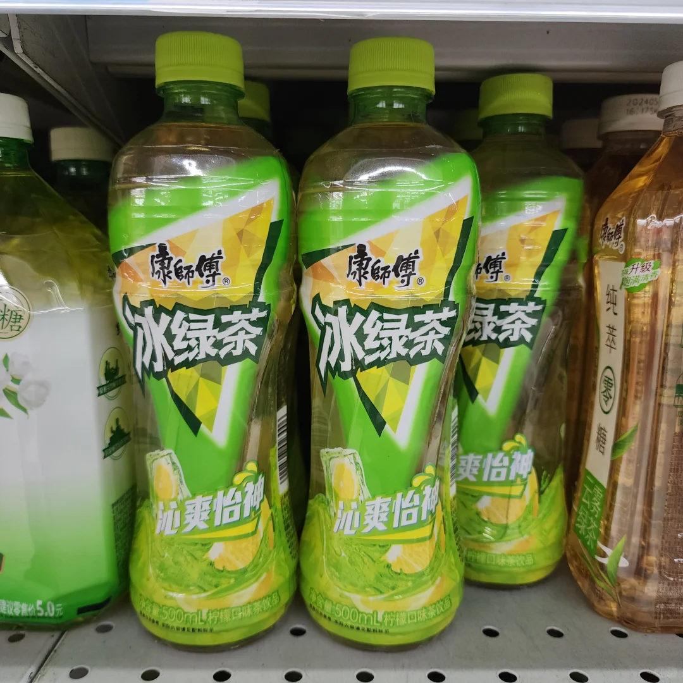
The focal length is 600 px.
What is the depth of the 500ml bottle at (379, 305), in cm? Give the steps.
Opposite edges: (387, 38), (387, 646)
Physical size ≈ 23.6 cm
Apparent size = 646 − 38 = 608 px
Depth = focal length × physical size / apparent size = 600 × 23.6 / 608 = 23.3 cm
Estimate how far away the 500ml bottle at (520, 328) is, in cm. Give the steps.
Opposite edges: (536, 73), (504, 586)
Physical size ≈ 23.6 cm
Apparent size = √((536 − 504)² + (586 − 73)²) = 514 px
Depth = focal length × physical size / apparent size = 600 × 23.6 / 514 = 27.5 cm
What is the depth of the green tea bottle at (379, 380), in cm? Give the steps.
Opposite edges: (386, 38), (386, 646)
Physical size ≈ 23.6 cm
Apparent size = 646 − 38 = 608 px
Depth = focal length × physical size / apparent size = 600 × 23.6 / 608 = 23.3 cm
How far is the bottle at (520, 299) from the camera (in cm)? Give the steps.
Opposite edges: (532, 74), (504, 584)
Physical size ≈ 23.5 cm
Apparent size = √((532 − 504)² + (584 − 74)²) = 511 px
Depth = focal length × physical size / apparent size = 600 × 23.5 / 511 = 27.6 cm
